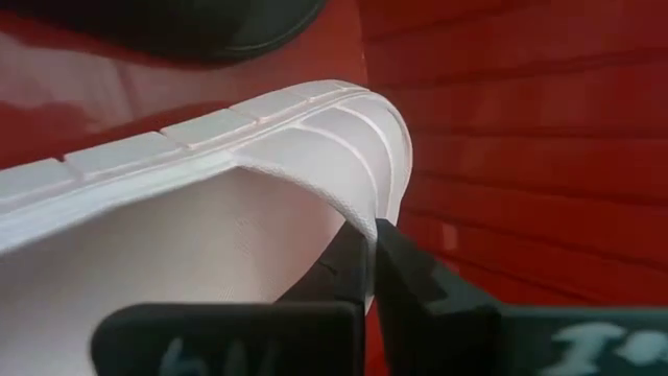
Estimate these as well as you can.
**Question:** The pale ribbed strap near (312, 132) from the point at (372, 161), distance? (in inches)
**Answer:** about 0.9 in

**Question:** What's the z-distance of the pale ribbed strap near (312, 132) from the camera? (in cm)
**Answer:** about 11.4 cm

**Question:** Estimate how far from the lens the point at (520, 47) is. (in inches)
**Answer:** about 6.8 in

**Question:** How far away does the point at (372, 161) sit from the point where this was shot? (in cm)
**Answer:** about 11.9 cm

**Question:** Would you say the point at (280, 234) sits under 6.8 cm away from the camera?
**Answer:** no

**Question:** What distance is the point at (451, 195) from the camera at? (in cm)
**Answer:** about 23.7 cm

